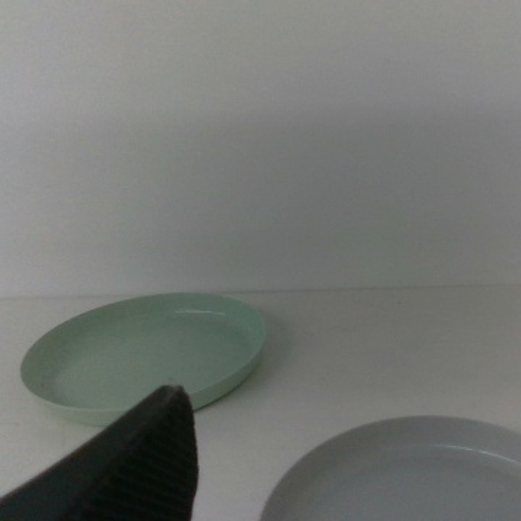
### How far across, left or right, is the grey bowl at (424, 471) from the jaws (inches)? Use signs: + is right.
1.3

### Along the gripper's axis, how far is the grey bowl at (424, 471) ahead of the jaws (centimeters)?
22.7

